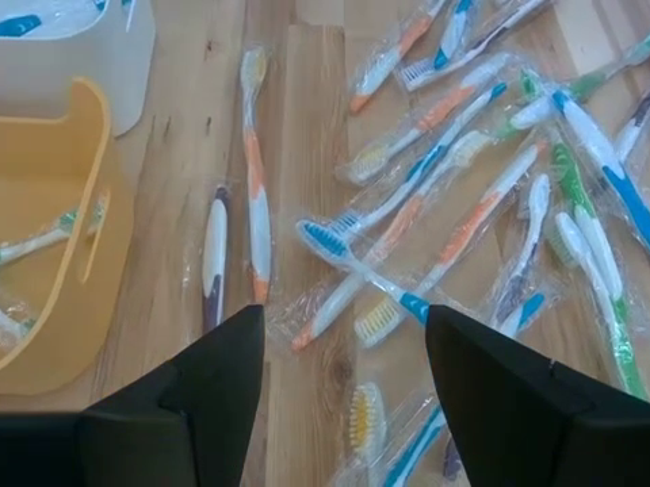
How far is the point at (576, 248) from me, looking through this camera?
Estimated at 248 mm.

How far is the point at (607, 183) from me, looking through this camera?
Estimated at 274 mm.

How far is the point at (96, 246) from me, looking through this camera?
Estimated at 185 mm.

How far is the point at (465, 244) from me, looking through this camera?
Estimated at 255 mm.

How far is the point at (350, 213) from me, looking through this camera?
Estimated at 253 mm.

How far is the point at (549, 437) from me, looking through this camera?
Estimated at 62 mm.

